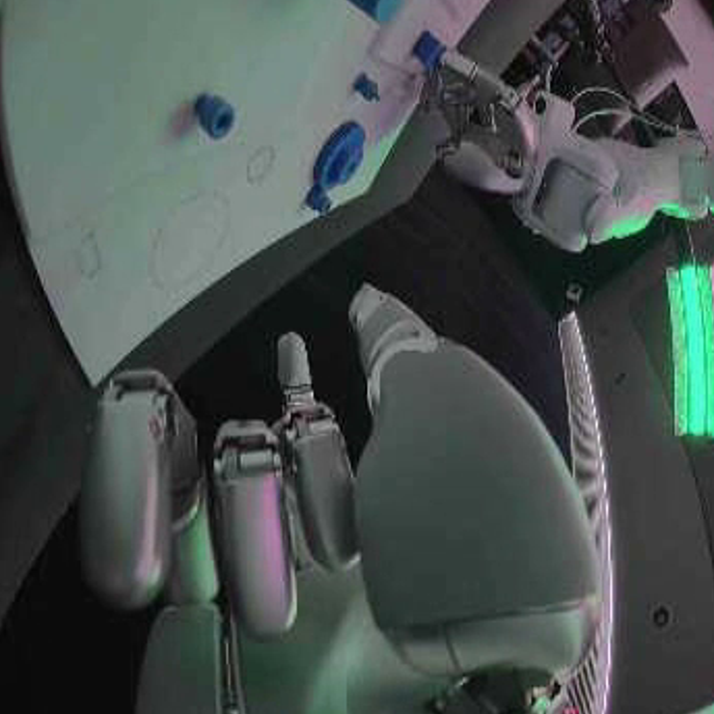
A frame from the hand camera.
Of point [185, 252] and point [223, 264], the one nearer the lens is point [185, 252].
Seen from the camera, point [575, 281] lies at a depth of 203.2 cm.
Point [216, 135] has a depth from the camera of 9.6 cm.
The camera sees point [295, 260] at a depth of 38.4 cm.
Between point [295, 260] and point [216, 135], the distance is 29.2 cm.
